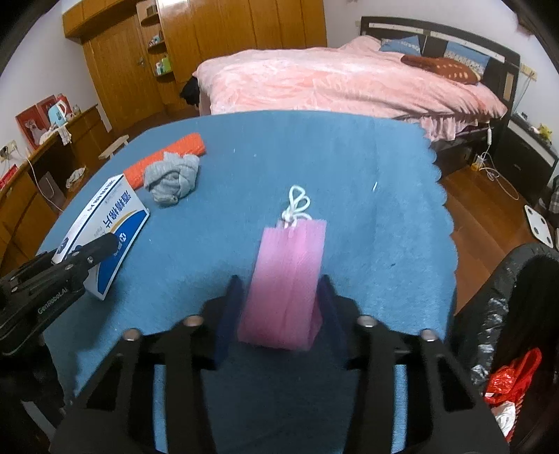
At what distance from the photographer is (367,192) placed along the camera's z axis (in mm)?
178

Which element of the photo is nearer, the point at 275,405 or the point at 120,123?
the point at 275,405

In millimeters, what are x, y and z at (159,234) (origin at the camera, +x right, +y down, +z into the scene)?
(-113, 5, 178)

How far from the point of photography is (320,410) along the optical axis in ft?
0.265

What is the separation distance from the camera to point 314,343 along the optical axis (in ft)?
0.353

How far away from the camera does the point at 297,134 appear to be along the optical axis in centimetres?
26.3

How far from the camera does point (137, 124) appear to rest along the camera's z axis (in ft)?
8.123

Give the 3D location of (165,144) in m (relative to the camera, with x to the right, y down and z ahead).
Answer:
(-0.206, -0.152, 0.321)

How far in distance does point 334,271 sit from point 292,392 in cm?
8.0

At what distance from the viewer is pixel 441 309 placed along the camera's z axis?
105mm

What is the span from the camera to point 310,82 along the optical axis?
466 mm

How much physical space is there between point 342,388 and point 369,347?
0.172 ft

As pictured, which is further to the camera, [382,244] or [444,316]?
[382,244]

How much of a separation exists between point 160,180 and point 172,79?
10.187 ft

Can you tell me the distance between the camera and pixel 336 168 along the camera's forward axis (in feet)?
0.675

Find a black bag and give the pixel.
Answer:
[496, 307]

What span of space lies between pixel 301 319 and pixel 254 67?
65.6cm

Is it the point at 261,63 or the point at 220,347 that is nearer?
the point at 220,347

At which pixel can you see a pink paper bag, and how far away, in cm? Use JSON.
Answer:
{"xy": [287, 279], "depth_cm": 13.1}
